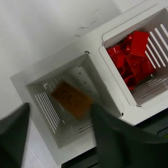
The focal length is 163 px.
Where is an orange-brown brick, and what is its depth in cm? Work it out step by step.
Pixel: (71, 99)
Opposite edges: (57, 86), (87, 112)
Size in pixels = √((87 − 57)² + (112 − 86)²) = 40 px
Physical size ≈ 6.7 cm
Depth = focal length × physical size / size in pixels = 163 × 6.7 / 40 = 27.3 cm
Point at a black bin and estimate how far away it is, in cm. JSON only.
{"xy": [159, 126], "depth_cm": 16.3}
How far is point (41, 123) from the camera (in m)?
0.168
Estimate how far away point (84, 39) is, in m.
0.167
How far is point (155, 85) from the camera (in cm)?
19.6
